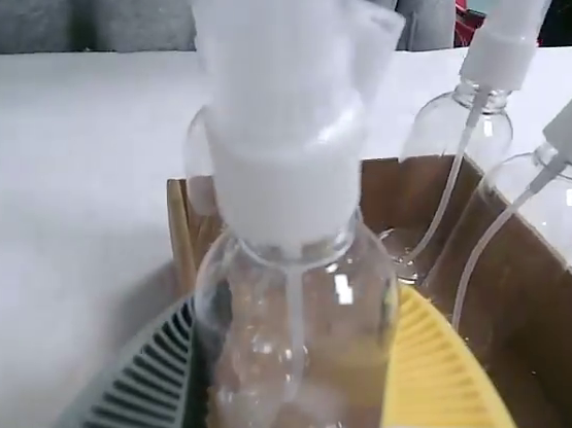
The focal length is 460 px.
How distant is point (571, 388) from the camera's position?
0.210 meters

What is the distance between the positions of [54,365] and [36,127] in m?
0.205

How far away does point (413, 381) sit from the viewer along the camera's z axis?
8.7cm

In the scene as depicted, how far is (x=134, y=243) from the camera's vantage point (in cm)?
25.6

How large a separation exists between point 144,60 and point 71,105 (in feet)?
0.324

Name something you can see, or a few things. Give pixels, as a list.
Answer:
- clear bottle [292, 335]

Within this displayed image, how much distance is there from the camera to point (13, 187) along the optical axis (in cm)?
28.4

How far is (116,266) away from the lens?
0.242 metres

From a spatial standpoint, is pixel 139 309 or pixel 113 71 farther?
pixel 113 71

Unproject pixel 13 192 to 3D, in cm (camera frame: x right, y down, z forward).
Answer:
(-16.4, -1.3, 28.1)

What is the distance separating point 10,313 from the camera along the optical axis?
0.216m

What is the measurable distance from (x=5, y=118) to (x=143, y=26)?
0.146 meters

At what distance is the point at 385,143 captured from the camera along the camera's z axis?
0.367 metres

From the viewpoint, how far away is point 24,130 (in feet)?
1.095

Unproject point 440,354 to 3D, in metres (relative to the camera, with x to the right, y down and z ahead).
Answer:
(0.031, 0.028, 0.092)

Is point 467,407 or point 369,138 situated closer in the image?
point 467,407

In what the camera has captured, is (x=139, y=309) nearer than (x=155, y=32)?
Yes

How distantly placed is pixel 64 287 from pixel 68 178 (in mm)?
93
